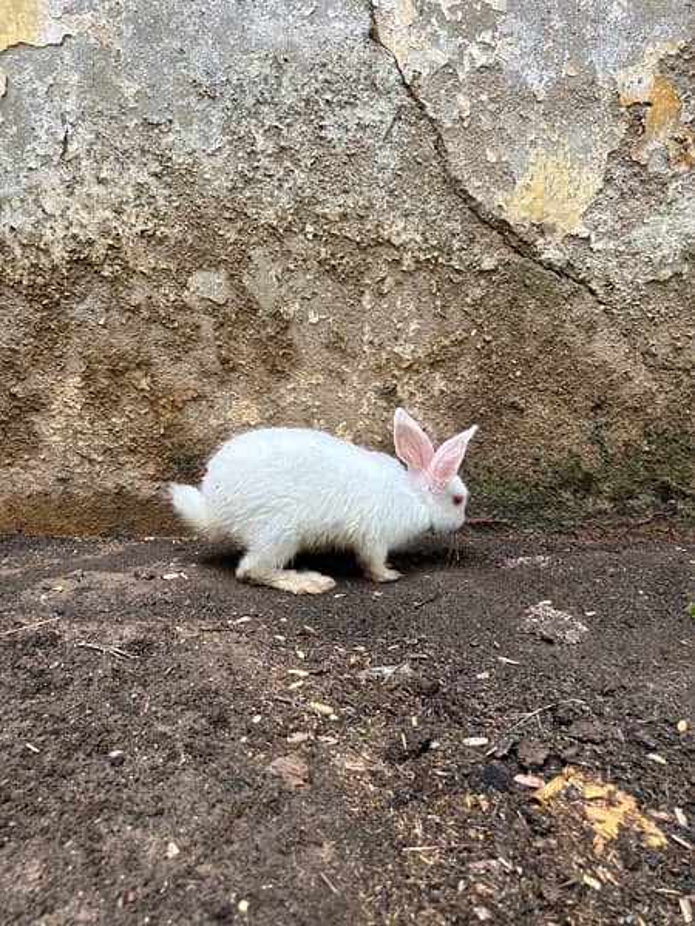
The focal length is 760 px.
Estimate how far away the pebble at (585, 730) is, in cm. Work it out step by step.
Edge pixels: (567, 732), (604, 735)
Actual size ≈ 2.8 cm
Size in pixels = √((604 − 567)² + (735 − 732)²) = 37 px
Depth = focal length × actual size / size in pixels = 760 × 2.8 / 37 = 57.5 cm
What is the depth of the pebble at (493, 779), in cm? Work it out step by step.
Edge pixels: (471, 783), (511, 783)
Actual size ≈ 2.9 cm
Size in pixels = 511 − 471 = 40 px
Depth = focal length × actual size / size in pixels = 760 × 2.9 / 40 = 55.1 cm
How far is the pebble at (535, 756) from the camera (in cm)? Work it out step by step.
Edge pixels: (516, 754), (550, 754)
Actual size ≈ 2.5 cm
Size in pixels = 550 − 516 = 34 px
Depth = focal length × actual size / size in pixels = 760 × 2.5 / 34 = 55.9 cm
